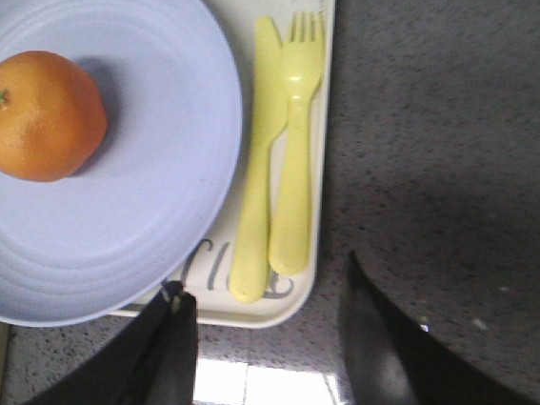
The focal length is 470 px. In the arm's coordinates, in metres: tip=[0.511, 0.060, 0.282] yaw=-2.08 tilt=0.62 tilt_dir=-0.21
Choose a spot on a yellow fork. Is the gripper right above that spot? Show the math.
Yellow fork: pixel (293, 148)
Going straight down, the gripper lands at: (323, 300)
Offset right in the picture ≈ -0.011 m
Offset up in the picture ≈ 0.085 m
Picture right, in the arm's axes = (cos(yaw), sin(yaw)) = (cos(-2.08), sin(-2.08)) = (-0.487, -0.873)
Picture up, in the arm's axes = (-sin(yaw), cos(yaw)) = (0.873, -0.487)
Move = offset right * picture right + offset up * picture up = -0.011 * (-0.487, -0.873) + 0.085 * (0.873, -0.487) = (0.080, -0.032) m
New position = tip + move = (0.511, 0.060) + (0.080, -0.032) = (0.591, 0.028) m
Length of the move = sqrt(0.080^2 + (-0.032)^2) = 0.086 m
Lined up (within 0.02 m)? 0.086 >= 0.02, so no
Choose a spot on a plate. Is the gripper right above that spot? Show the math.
Plate: pixel (126, 213)
Going straight down, the gripper lands at: (323, 300)
Offset right in the picture ≈ -0.118 m
Offset up in the picture ≈ 0.054 m
Picture right, in the arm's axes = (cos(yaw), sin(yaw)) = (cos(-2.08), sin(-2.08)) = (-0.487, -0.873)
Picture up, in the arm's axes = (-sin(yaw), cos(yaw)) = (0.873, -0.487)
Move = offset right * picture right + offset up * picture up = -0.118 * (-0.487, -0.873) + 0.054 * (0.873, -0.487) = (0.105, 0.077) m
New position = tip + move = (0.511, 0.060) + (0.105, 0.077) = (0.616, 0.137) m
Length of the move = sqrt(0.105^2 + 0.077^2) = 0.130 m
Lined up (within 0.02 m)? 0.130 >= 0.02, so no
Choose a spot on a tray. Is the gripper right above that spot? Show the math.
Tray: pixel (325, 109)
Going straight down, the gripper lands at: (323, 300)
Offset right in the picture ≈ 0.008 m
Offset up in the picture ≈ 0.106 m
Picture right, in the arm's axes = (cos(yaw), sin(yaw)) = (cos(-2.08), sin(-2.08)) = (-0.487, -0.873)
Picture up, in the arm's axes = (-sin(yaw), cos(yaw)) = (0.873, -0.487)
Move = offset right * picture right + offset up * picture up = 0.008 * (-0.487, -0.873) + 0.106 * (0.873, -0.487) = (0.089, -0.059) m
New position = tip + move = (0.511, 0.060) + (0.089, -0.059) = (0.600, 0.001) m
Length of the move = sqrt(0.089^2 + (-0.059)^2) = 0.107 m
Lined up (within 0.02 m)? 0.107 >= 0.02, so no
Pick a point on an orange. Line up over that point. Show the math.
Orange: pixel (35, 114)
Going straight down, the gripper lands at: (323, 300)
Offset right in the picture ≈ -0.135 m
Offset up in the picture ≈ 0.096 m
Picture right, in the arm's axes = (cos(yaw), sin(yaw)) = (cos(-2.08), sin(-2.08)) = (-0.487, -0.873)
Picture up, in the arm's axes = (-sin(yaw), cos(yaw)) = (0.873, -0.487)
Move = offset right * picture right + offset up * picture up = -0.135 * (-0.487, -0.873) + 0.096 * (0.873, -0.487) = (0.150, 0.071) m
New position = tip + move = (0.511, 0.060) + (0.150, 0.071) = (0.661, 0.131) m
Length of the move = sqrt(0.150^2 + 0.071^2) = 0.166 m
Lined up before the move (within 0.02 m)? 0.166 >= 0.02, so no
